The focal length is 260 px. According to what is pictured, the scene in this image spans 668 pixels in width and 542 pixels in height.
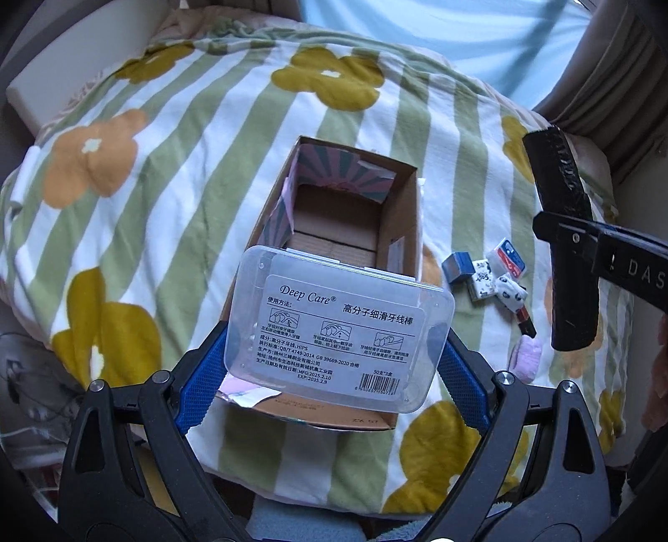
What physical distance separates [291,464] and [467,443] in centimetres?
24.9

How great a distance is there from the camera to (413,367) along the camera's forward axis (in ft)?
0.284

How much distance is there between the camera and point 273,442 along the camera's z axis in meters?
0.249

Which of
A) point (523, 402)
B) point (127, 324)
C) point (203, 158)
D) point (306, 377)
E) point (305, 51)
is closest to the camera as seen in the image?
point (523, 402)

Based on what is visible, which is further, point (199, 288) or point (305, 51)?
point (305, 51)

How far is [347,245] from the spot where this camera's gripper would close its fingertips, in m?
0.249

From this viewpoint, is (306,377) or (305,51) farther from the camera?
(305,51)

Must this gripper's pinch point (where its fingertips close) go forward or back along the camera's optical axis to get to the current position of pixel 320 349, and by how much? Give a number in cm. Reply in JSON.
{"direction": "back", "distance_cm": 4.3}

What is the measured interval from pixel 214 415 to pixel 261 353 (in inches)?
10.18

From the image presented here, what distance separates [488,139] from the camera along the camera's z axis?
0.501 m

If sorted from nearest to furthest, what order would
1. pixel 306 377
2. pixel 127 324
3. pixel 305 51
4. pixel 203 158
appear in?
pixel 306 377 → pixel 127 324 → pixel 203 158 → pixel 305 51

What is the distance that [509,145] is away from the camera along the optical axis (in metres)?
0.504

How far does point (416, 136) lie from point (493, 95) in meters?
0.452

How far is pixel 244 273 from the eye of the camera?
90mm

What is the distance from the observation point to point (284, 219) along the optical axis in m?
0.321

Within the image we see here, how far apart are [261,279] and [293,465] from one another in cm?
29.2

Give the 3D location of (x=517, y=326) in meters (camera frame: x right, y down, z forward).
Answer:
(0.341, 0.126, 0.376)

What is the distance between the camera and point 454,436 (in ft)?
0.889

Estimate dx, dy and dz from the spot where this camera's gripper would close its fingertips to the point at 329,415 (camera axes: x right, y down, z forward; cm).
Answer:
(-0.4, 11.3, 7.9)

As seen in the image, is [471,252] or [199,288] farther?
[471,252]

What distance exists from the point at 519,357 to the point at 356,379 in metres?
0.417

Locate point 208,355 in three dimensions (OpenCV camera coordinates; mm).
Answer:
(-47, 37, 83)

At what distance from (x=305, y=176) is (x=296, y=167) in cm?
4.0

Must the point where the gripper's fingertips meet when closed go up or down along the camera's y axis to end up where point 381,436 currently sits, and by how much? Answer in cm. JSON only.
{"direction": "down", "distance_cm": 19.5}

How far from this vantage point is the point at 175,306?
0.298m

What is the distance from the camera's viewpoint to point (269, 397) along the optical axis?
0.700 ft

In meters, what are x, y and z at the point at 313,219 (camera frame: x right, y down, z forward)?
(-0.030, -0.058, 0.380)
